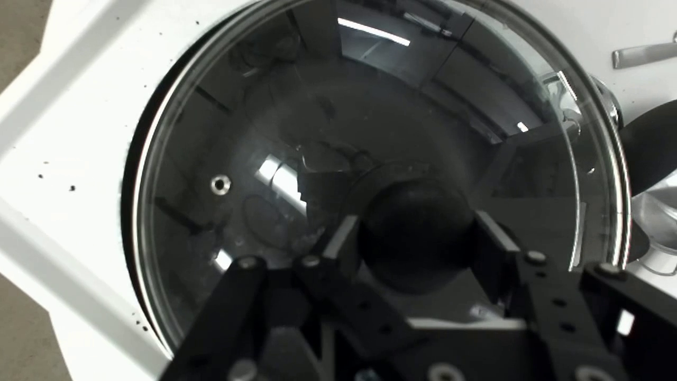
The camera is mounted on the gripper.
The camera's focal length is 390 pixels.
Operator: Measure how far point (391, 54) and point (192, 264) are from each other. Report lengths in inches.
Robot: Around 6.1 in
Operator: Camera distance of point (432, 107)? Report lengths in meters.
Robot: Around 0.215 m
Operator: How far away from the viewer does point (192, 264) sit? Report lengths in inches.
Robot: Around 7.9 in
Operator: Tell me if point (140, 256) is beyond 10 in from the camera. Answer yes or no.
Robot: No
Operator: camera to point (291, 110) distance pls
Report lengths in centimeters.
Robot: Around 21.0 cm
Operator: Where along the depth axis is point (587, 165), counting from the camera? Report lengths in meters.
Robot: Around 0.210 m
